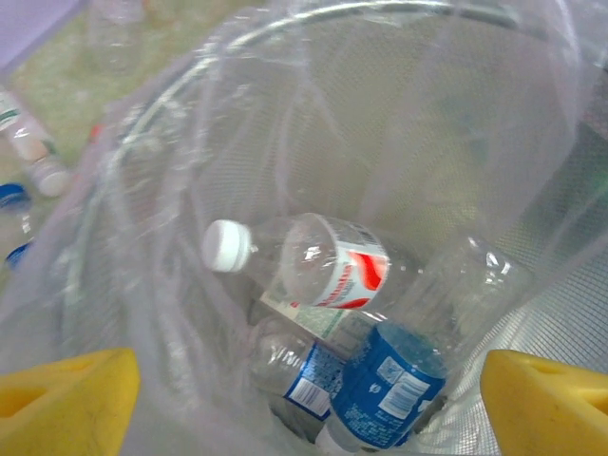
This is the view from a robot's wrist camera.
Q1. Across the image, toward the red-and-white label, which way does the cap at (226, 241) need to go? Left or right?
A1. right

Q2. Tell me: does a rightward step of the gripper take it away from the white-capped bottle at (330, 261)? Answer yes or no.
A2. no

Q3. Quick check: if the gripper pushes 9 cm straight ahead, do the fingertips go beyond the red-and-white label? Answer yes or no.
A3. no

Q4. Would the gripper fingertips undershoot the white-capped bottle given a forward move of 30 cm? Answer yes or no.
A4. no

